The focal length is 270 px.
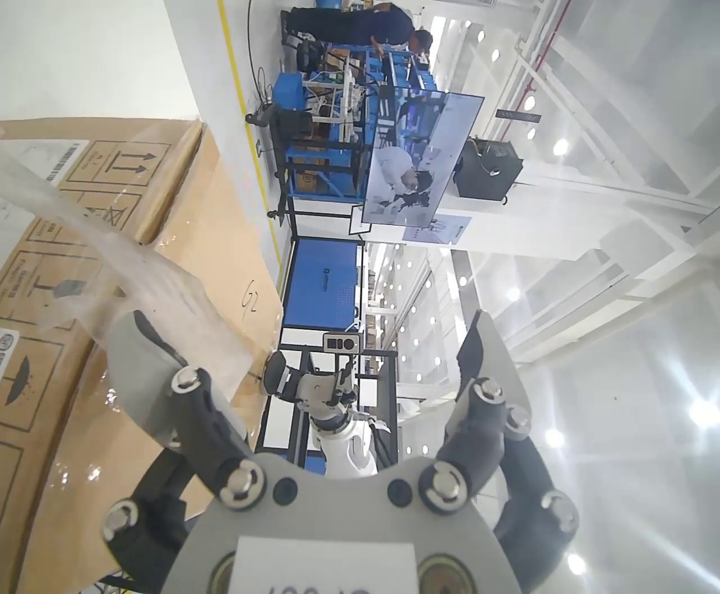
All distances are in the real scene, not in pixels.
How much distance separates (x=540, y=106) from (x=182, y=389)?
5768mm

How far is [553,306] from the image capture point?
173.52 inches

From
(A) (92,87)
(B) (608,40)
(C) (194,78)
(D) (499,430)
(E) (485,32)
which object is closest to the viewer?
(D) (499,430)

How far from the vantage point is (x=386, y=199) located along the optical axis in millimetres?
2913

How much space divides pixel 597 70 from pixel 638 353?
13.377ft

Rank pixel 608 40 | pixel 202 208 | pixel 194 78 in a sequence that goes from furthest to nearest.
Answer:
pixel 608 40 > pixel 194 78 > pixel 202 208

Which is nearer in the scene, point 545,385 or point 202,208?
point 202,208

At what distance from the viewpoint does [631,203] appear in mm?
3465

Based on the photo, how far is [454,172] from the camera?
3.396m

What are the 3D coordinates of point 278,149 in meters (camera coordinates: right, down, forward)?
(-0.641, -1.491, 2.601)

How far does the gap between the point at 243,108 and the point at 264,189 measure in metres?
0.757

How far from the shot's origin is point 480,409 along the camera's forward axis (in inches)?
2.82

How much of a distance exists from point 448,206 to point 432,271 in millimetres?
2206

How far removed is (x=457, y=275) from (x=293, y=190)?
3617mm

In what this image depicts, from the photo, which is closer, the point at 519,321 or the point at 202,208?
the point at 202,208

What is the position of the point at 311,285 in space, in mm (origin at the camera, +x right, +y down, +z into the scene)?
(-453, -231, 3807)

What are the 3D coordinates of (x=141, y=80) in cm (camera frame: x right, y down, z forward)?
(-23.2, -25.4, 28.3)

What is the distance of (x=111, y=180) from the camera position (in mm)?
132

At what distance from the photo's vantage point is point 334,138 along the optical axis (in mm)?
2758

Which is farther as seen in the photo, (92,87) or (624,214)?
(624,214)

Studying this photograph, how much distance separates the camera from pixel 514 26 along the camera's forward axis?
11.377 ft

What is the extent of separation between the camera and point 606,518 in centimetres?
290.3

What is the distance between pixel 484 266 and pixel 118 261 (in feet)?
19.034
